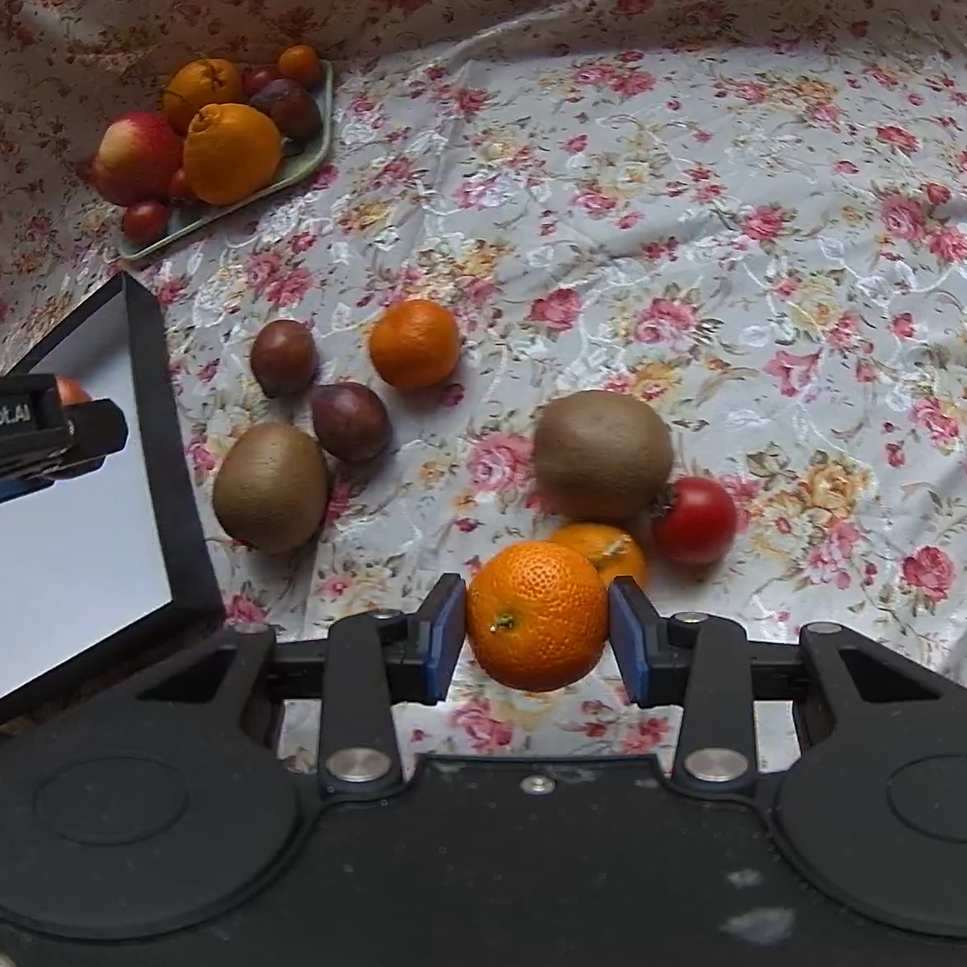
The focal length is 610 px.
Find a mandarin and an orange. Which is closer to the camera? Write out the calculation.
Mandarin: pixel (415, 342), depth ≈ 25.5 cm
Orange: pixel (538, 616), depth ≈ 12.0 cm
Depths: 12.0 < 25.5
Answer: orange
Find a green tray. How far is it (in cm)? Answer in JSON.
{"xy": [309, 158], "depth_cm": 35.7}
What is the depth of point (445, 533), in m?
0.256
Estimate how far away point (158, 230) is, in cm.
35.6
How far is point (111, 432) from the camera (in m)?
0.151
